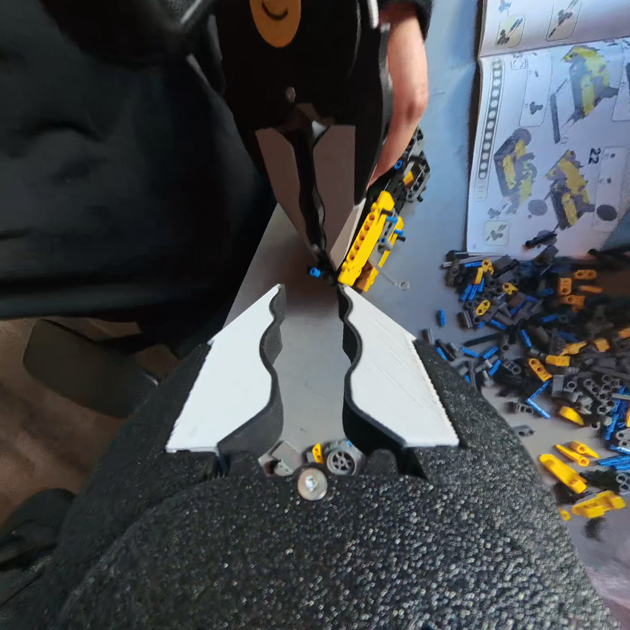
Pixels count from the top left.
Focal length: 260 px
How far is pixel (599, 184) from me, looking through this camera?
22.9 cm
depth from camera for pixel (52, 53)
17.8 cm
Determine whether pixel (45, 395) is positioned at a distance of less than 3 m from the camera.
Yes
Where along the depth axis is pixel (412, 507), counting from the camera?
4.9 cm
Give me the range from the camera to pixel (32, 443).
127.5 cm
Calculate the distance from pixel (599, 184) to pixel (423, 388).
29.6 cm
